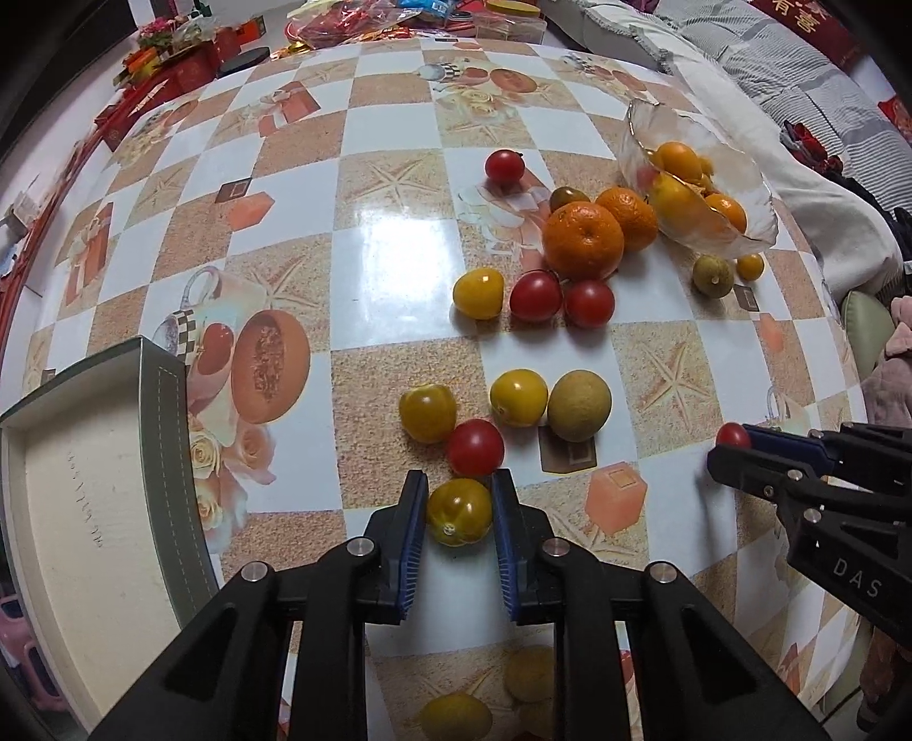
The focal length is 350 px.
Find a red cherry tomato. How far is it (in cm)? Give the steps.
Position in the image: (476, 443)
Endpoints: (475, 419), (475, 477)
Size in pixels = 477 − 419 = 58 px
Physical size ≈ 2.1 cm
Depth = focal length × physical size ÷ size in pixels = 350 × 2.1 ÷ 58 = 12.7 cm
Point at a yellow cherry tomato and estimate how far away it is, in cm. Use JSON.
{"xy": [460, 513], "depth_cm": 11.1}
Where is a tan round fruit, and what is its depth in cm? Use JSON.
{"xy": [530, 667], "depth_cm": 10.0}
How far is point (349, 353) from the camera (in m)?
0.14
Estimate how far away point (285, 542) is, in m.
0.12
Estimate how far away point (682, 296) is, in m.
0.17
